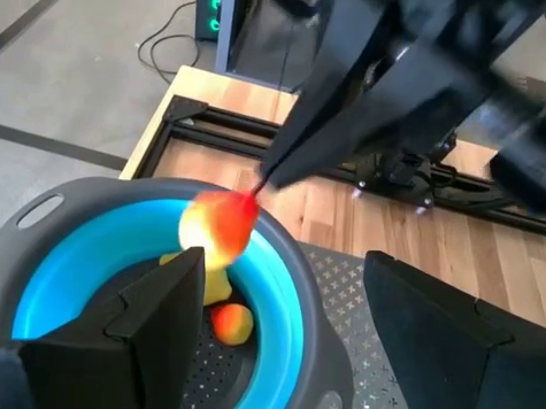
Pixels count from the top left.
In the comparison between the surface at (x=95, y=23) and the surface at (x=495, y=30), the closer to the camera is the surface at (x=495, y=30).
In camera coordinates, the surface at (x=277, y=113) has a depth of 66.6 centimeters.
In the real scene, the surface at (x=136, y=293) and the surface at (x=95, y=23) are separated by 251.4 centimeters, point to point.
Checking the surface at (x=136, y=293) against the surface at (x=94, y=275), the one with less depth is the surface at (x=136, y=293).
The distance from the camera to the surface at (x=308, y=48) is 214.8 centimeters.
From where the picture was taken, the surface at (x=350, y=344) is about 31.6 centimeters away.
